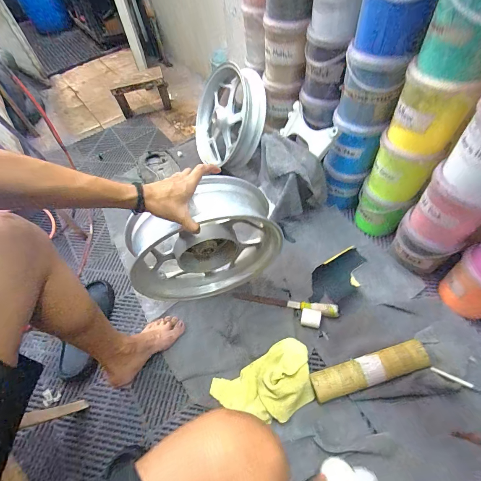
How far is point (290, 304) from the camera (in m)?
0.81
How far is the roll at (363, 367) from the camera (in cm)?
68.2
